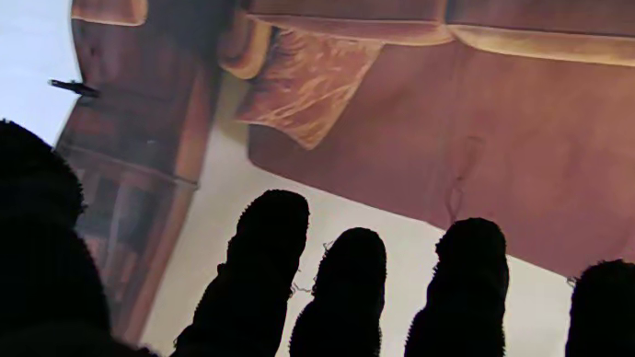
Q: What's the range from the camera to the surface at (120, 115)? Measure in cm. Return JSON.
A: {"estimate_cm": 97.8}
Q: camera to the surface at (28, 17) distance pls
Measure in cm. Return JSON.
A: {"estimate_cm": 97.7}
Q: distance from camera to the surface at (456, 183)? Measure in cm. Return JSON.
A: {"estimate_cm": 75.2}
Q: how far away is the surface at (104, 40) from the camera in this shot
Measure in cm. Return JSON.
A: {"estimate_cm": 98.9}
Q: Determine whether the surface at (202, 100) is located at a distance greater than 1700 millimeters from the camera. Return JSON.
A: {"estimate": false}
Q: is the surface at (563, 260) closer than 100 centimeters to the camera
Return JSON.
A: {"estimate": true}
